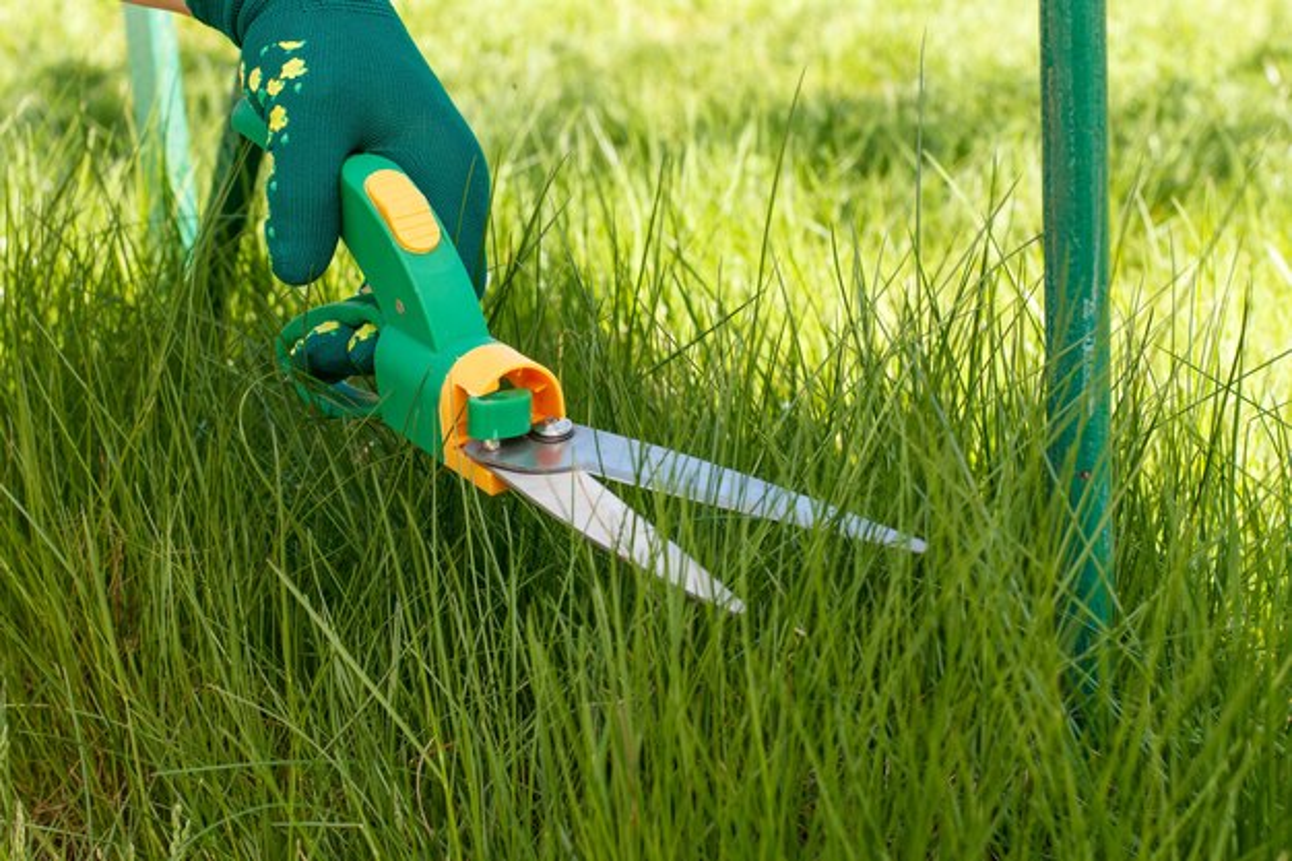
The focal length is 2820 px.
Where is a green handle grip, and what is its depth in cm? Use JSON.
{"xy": [401, 298], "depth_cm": 101.2}
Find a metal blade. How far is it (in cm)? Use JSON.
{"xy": [682, 482], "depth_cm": 99.5}
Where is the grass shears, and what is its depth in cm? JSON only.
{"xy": [500, 393], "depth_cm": 98.5}
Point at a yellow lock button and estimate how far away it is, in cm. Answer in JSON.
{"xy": [403, 211], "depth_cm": 100.9}
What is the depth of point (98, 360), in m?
1.153
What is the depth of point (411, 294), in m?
1.003
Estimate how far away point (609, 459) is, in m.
0.992
